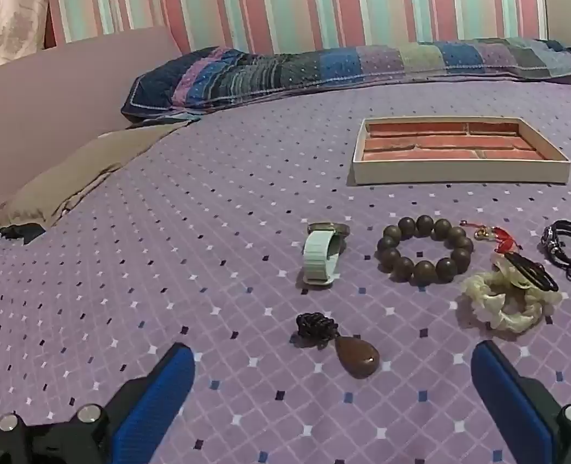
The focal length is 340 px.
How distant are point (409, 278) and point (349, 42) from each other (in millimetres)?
1795

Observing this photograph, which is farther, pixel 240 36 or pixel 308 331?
pixel 240 36

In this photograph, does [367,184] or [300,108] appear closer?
[367,184]

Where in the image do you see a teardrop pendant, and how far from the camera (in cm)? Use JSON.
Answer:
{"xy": [356, 354], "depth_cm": 22.9}

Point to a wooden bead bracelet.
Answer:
(424, 249)

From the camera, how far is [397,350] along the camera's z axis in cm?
22.7

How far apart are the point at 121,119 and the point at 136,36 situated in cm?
58.0

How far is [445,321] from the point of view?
232 millimetres

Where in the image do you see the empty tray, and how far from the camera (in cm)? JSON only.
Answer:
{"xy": [461, 170], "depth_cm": 40.9}

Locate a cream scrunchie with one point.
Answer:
[502, 304]

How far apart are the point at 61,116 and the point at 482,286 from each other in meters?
1.470

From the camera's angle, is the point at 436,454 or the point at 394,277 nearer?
the point at 436,454

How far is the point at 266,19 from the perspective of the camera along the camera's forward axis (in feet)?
5.551

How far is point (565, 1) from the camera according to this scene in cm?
94.3

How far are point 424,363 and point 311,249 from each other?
0.450 ft

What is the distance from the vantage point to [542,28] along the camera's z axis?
1.252 meters

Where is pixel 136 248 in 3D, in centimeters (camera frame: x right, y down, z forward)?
(-21.5, 2.2, 44.7)

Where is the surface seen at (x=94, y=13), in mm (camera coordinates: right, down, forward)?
(-1053, -1142, 1282)

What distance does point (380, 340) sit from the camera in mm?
239

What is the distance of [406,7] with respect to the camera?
1.470 m

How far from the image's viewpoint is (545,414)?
2.11 inches

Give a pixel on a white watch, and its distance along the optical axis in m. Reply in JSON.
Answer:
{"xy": [322, 255], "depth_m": 0.289}
